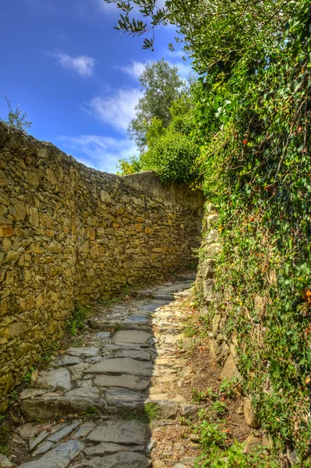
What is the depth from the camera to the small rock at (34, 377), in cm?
328.7
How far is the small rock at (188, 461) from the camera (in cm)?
232.8
